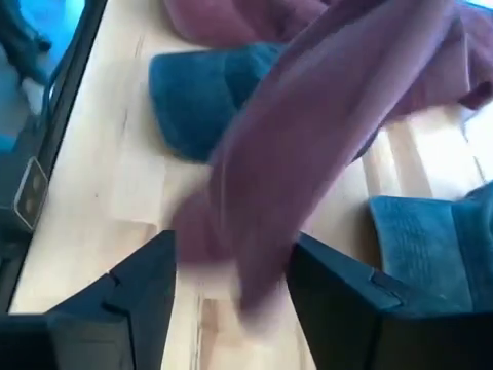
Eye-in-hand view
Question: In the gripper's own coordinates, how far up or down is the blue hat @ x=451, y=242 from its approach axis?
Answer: 0.092 m down.

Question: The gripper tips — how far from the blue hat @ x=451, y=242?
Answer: About 0.276 m.

